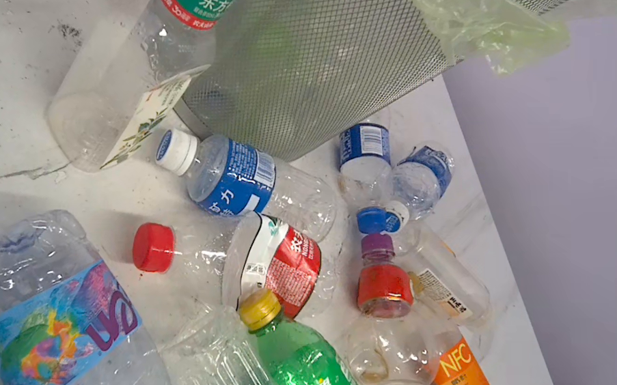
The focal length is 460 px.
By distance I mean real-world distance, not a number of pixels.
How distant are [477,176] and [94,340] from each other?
0.73 meters

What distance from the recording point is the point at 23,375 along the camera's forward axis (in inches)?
8.05

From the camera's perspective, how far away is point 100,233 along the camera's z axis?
0.31 m

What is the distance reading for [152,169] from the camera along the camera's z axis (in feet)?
1.20

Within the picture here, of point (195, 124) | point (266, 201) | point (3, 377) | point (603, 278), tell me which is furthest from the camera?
point (603, 278)

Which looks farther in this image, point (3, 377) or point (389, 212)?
point (389, 212)

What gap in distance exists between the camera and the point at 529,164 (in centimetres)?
87.0

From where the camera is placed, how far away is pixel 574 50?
0.85 m

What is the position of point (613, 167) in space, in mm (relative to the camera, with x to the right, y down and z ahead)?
(450, -34, 789)

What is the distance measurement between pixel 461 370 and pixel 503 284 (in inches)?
12.18

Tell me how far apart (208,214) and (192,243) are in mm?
30

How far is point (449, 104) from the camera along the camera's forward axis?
35.15 inches

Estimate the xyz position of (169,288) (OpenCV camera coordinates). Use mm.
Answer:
(-107, 68, 336)

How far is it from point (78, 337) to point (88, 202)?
0.11 metres

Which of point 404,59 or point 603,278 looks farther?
point 603,278

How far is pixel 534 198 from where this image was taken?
0.86m

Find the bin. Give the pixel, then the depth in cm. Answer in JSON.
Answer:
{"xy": [333, 10], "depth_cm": 30.8}

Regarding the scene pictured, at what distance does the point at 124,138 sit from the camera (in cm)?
29.9
